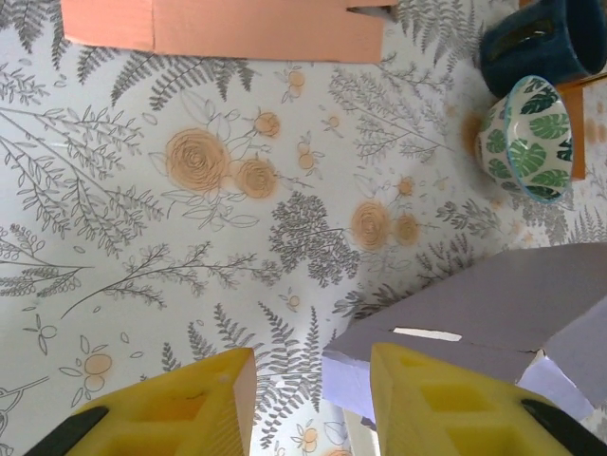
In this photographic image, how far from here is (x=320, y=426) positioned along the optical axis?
0.274 meters

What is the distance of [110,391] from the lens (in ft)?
0.666

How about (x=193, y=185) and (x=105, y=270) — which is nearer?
(x=105, y=270)

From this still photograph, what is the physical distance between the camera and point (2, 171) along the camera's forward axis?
0.596 feet

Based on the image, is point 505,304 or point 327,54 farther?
point 327,54

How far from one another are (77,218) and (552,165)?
432 millimetres

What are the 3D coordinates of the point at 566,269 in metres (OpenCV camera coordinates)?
(0.181, 0.028, 0.255)

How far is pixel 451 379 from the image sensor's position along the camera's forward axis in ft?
0.233

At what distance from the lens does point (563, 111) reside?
14.80 inches

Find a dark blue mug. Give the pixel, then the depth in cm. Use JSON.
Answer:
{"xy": [536, 39], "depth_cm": 33.8}

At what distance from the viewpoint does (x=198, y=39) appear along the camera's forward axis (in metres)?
0.224

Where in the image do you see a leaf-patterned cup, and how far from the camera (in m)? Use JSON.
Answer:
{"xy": [528, 138], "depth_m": 0.400}

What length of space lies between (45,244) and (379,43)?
28.3 centimetres

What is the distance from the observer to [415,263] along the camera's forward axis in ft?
1.090

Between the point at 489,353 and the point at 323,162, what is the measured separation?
0.172 meters

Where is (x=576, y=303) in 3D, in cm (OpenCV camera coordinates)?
(14.2, 3.9, 19.3)

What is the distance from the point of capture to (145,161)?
0.217 metres

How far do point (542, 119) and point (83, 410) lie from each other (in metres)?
0.457

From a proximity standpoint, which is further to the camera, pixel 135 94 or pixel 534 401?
pixel 135 94
